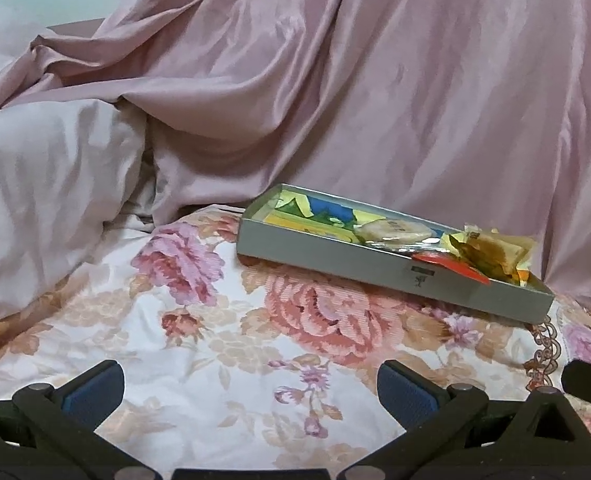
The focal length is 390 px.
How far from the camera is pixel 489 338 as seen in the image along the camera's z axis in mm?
373

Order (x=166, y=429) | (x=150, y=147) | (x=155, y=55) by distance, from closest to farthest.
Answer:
1. (x=166, y=429)
2. (x=150, y=147)
3. (x=155, y=55)

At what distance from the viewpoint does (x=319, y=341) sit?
14.66 inches

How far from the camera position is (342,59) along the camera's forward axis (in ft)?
1.83

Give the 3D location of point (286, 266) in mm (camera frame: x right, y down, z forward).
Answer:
(-9, 27, 402)

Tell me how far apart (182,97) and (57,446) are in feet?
1.44

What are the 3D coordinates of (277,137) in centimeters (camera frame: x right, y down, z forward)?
(-2.5, -15.8, 59.0)

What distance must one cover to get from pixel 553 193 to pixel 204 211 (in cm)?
71.7

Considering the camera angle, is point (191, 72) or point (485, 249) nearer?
point (485, 249)

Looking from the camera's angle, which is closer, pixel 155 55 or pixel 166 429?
pixel 166 429

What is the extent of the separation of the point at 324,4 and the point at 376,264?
1.474 ft

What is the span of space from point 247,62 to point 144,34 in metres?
0.16

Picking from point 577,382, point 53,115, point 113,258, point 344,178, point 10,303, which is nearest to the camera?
point 577,382

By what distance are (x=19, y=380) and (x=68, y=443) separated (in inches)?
8.60

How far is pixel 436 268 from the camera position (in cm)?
35.6

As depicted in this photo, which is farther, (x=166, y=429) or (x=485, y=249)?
(x=485, y=249)

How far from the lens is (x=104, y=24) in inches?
20.61

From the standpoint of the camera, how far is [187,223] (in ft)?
1.44

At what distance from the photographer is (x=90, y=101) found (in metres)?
0.36

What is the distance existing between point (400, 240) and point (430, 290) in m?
0.06

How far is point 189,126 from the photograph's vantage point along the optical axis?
1.555ft

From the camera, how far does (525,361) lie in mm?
367

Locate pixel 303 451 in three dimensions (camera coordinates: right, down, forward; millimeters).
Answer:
(8, 143, 240)
